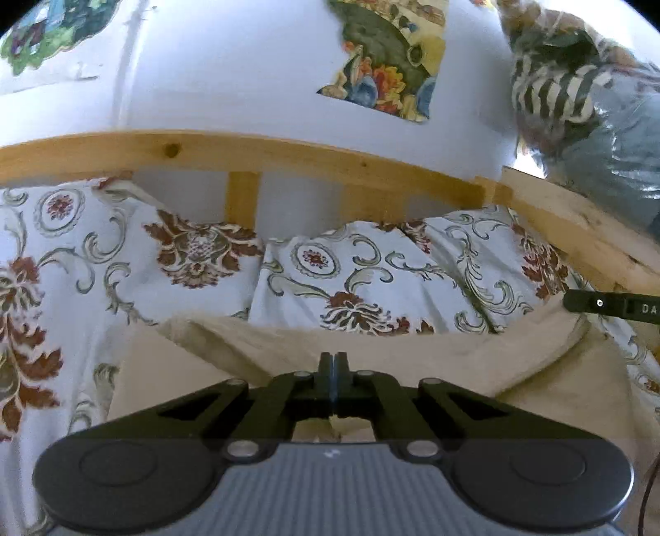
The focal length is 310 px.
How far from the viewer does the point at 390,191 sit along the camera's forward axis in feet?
1.66

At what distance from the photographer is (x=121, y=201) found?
12.27 inches

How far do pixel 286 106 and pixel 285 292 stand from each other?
1.016 feet

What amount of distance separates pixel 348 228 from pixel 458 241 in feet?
0.58

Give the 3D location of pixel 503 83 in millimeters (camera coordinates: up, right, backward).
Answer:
(501, 424, -547)

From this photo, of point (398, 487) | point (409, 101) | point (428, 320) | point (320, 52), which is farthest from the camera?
point (409, 101)

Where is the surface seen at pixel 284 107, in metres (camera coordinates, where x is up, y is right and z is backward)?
(0.286, -0.076, -0.429)

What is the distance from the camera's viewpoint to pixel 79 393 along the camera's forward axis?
169 millimetres

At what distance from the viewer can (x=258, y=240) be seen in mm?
415

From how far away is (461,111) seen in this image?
55.3cm

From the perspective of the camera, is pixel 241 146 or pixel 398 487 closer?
pixel 398 487

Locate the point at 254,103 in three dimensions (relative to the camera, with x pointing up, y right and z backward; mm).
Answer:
(284, -120, -407)

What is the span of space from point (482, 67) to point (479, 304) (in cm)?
57.1

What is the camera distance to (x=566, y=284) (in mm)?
431

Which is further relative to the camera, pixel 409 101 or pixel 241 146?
pixel 409 101

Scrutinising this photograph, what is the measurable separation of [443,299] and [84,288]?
1.359ft

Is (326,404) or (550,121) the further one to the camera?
(550,121)

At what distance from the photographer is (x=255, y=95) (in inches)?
15.76

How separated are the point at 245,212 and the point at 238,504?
429 mm

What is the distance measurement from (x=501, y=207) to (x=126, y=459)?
611 mm

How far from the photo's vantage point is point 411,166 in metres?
0.51

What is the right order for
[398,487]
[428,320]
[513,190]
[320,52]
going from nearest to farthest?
[398,487] → [428,320] → [320,52] → [513,190]

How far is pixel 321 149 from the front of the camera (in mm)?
430
